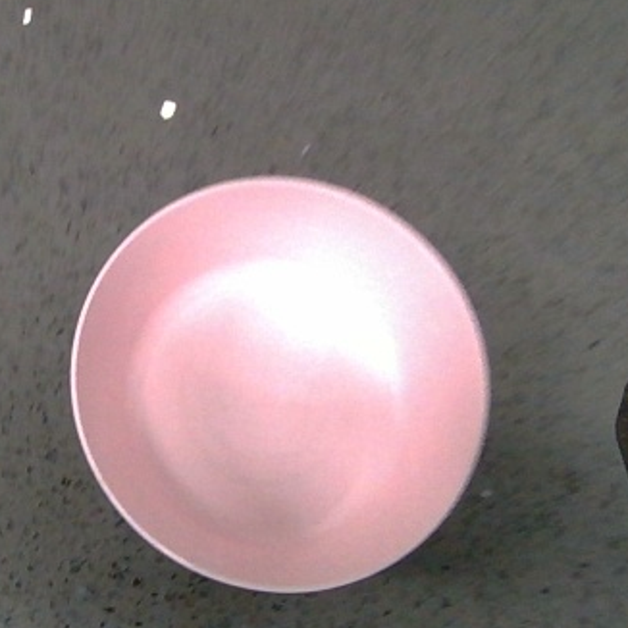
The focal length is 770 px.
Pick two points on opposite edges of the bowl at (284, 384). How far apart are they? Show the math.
Actual size ≈ 12.1 cm
Edge pixels: (72, 385), (488, 385)
Apparent size = 488 − 72 = 416 px
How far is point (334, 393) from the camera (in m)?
0.261
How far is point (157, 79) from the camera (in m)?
0.313
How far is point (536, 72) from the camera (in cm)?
32.5
